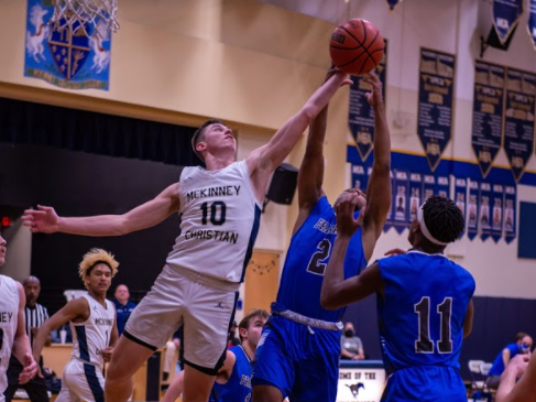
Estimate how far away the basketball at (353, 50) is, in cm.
531.6
